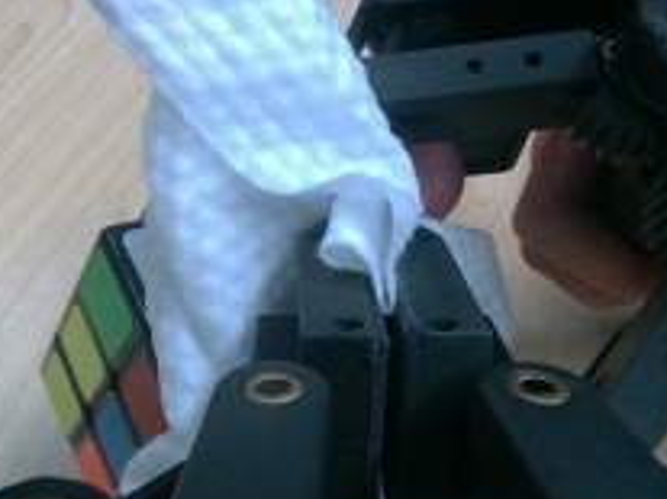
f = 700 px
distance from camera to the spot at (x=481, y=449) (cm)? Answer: 6.8 centimeters
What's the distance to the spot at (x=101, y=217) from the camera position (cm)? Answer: 25.4 centimeters
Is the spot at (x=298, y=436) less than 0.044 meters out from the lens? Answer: No
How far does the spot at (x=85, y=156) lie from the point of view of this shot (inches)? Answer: 10.8 inches
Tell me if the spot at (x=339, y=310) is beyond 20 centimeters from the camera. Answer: No
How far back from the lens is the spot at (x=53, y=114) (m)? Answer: 0.284 meters
